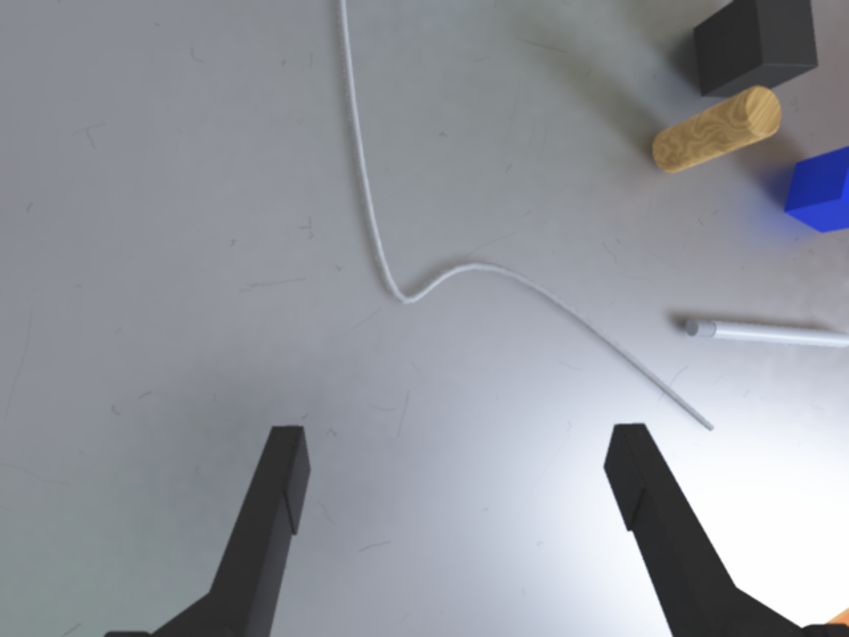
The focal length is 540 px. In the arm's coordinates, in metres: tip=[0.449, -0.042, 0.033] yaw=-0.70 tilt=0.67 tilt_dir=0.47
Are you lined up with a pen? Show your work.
Pen: pixel (766, 333)
Going straight down, the gripper lands at: (376, 402)
Error right in the picture ≈ 0.214 m
Error up in the picture ≈ 0.029 m
Picture right, in the arm's axes = (cos(yaw), sin(yaw)) = (cos(-0.70), sin(-0.70)) = (0.765, -0.644)
Picture up, in the arm's axes = (-sin(yaw), cos(yaw)) = (0.644, 0.765)
Move = error right * picture right + error up * picture up = 0.214 * (0.765, -0.644) + 0.029 * (0.644, 0.765) = (0.182, -0.116) m
Target = tip + move = (0.449, -0.042) + (0.182, -0.116) = (0.631, -0.158) m
Length of the move = sqrt(0.182^2 + (-0.116)^2) = 0.216 m
Lined up (within 0.02 m)? 0.216 >= 0.02, so no
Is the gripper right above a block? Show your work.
Block: pixel (755, 45)
Going straight down, the gripper lands at: (376, 402)
Error right in the picture ≈ 0.181 m
Error up in the picture ≈ 0.168 m
Picture right, in the arm's axes = (cos(yaw), sin(yaw)) = (cos(-0.70), sin(-0.70)) = (0.765, -0.644)
Picture up, in the arm's axes = (-sin(yaw), cos(yaw)) = (0.644, 0.765)
Move = error right * picture right + error up * picture up = 0.181 * (0.765, -0.644) + 0.168 * (0.644, 0.765) = (0.247, 0.012) m
Target = tip + move = (0.449, -0.042) + (0.247, 0.012) = (0.696, -0.030) m
Length of the move = sqrt(0.247^2 + 0.012^2) = 0.247 m
Lined up (within 0.02 m)? 0.247 >= 0.02, so no
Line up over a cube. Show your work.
Cube: pixel (821, 191)
Going straight down, the gripper lands at: (376, 402)
Error right in the picture ≈ 0.243 m
Error up in the picture ≈ 0.106 m
Picture right, in the arm's axes = (cos(yaw), sin(yaw)) = (cos(-0.70), sin(-0.70)) = (0.765, -0.644)
Picture up, in the arm's axes = (-sin(yaw), cos(yaw)) = (0.644, 0.765)
Move = error right * picture right + error up * picture up = 0.243 * (0.765, -0.644) + 0.106 * (0.644, 0.765) = (0.254, -0.075) m
Target = tip + move = (0.449, -0.042) + (0.254, -0.075) = (0.703, -0.117) m
Length of the move = sqrt(0.254^2 + (-0.075)^2) = 0.265 m
Lined up before the move (within 0.02 m)? 0.265 >= 0.02, so no
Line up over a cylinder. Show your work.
Cylinder: pixel (718, 130)
Going straight down, the gripper lands at: (376, 402)
Error right in the picture ≈ 0.149 m
Error up in the picture ≈ 0.121 m
Picture right, in the arm's axes = (cos(yaw), sin(yaw)) = (cos(-0.70), sin(-0.70)) = (0.765, -0.644)
Picture up, in the arm's axes = (-sin(yaw), cos(yaw)) = (0.644, 0.765)
Move = error right * picture right + error up * picture up = 0.149 * (0.765, -0.644) + 0.121 * (0.644, 0.765) = (0.192, -0.003) m
Target = tip + move = (0.449, -0.042) + (0.192, -0.003) = (0.641, -0.045) m
Length of the move = sqrt(0.192^2 + (-0.003)^2) = 0.192 m
Lined up before the move (within 0.02 m)? 0.192 >= 0.02, so no
